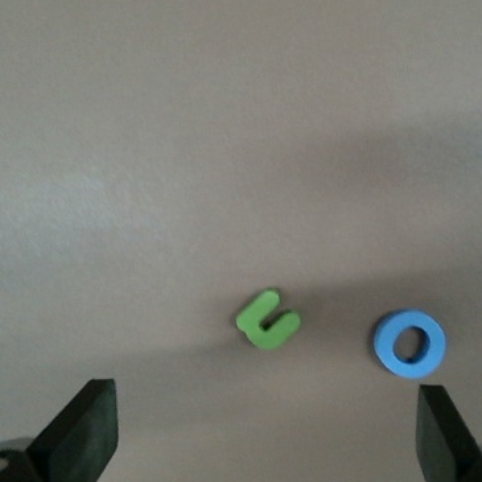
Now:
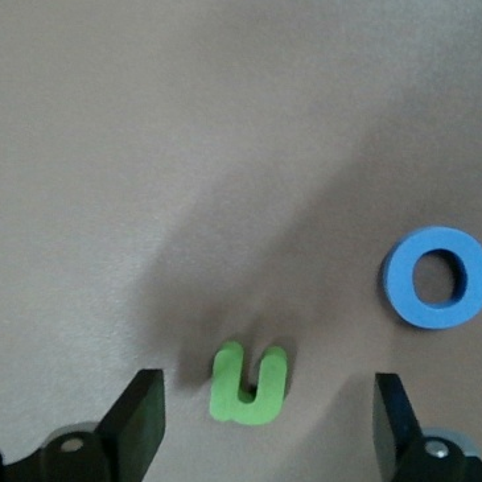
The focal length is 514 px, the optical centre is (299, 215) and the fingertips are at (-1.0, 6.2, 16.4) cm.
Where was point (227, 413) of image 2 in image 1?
[248, 328]
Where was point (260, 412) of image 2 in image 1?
[270, 341]
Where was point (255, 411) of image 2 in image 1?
[266, 339]
